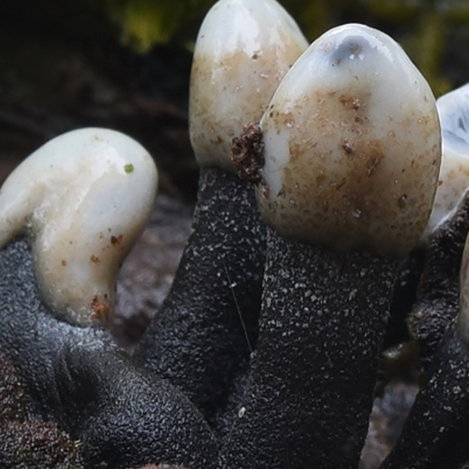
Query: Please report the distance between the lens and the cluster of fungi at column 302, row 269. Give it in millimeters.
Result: It's roughly 72 millimeters from the lens.
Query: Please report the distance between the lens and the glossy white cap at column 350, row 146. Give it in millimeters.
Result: It's roughly 67 millimeters from the lens.
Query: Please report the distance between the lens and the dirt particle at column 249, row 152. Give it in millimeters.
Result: It's roughly 70 millimeters from the lens.
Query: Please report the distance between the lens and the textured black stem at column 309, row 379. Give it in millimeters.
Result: It's roughly 74 millimeters from the lens.
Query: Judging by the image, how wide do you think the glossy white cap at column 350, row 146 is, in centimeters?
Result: That'd be about 1 centimeter.
